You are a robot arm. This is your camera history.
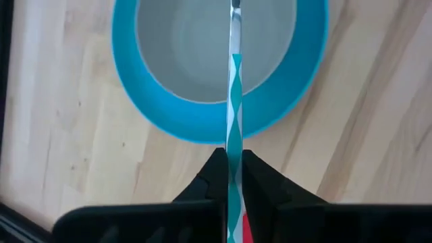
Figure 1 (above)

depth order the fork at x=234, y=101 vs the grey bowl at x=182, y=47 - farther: the grey bowl
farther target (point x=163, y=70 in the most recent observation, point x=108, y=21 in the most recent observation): point x=108, y=21 in the most recent observation
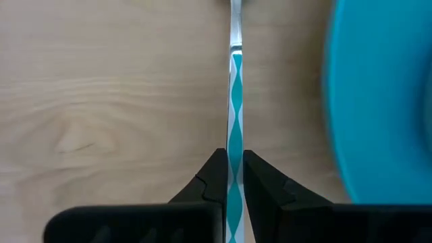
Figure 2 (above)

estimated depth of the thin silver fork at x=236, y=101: 112 millimeters
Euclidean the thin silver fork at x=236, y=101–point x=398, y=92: 85 millimeters
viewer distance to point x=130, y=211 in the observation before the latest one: 35 millimeters
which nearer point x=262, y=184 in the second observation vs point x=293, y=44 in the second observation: point x=262, y=184 in the second observation
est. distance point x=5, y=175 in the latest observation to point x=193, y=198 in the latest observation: 113 millimeters
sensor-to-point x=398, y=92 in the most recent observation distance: 113 millimeters
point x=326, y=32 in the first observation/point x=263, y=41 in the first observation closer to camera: point x=326, y=32 in the first observation
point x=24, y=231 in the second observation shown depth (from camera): 116 millimeters
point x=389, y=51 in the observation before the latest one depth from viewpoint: 215 millimeters
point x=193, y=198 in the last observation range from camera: 61 millimeters
